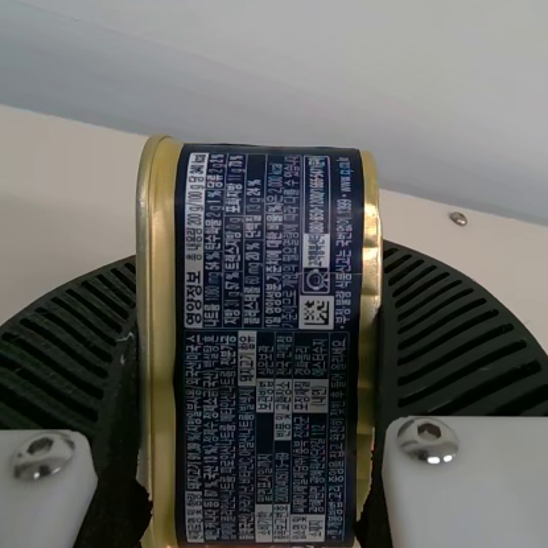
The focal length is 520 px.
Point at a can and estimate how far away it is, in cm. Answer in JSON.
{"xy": [268, 341], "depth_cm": 10.0}
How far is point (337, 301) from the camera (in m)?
0.101
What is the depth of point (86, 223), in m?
0.226
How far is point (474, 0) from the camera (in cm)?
33.3
